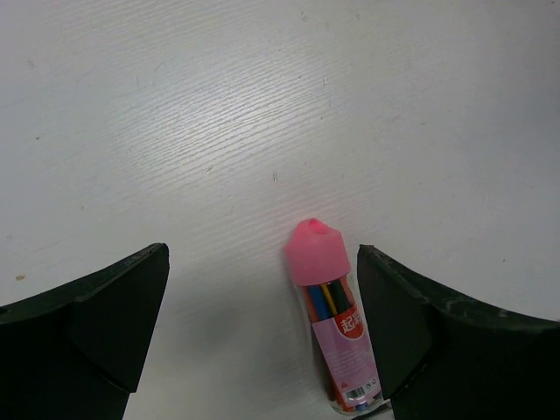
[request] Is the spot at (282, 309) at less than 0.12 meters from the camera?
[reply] No
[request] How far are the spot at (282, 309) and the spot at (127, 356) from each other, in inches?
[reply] 6.5 inches
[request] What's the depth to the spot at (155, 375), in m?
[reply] 0.258 meters
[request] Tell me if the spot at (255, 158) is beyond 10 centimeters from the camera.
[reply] Yes
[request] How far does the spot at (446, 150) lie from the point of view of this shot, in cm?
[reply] 26.9 centimeters
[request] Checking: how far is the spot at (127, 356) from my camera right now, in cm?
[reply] 11.0 centimeters
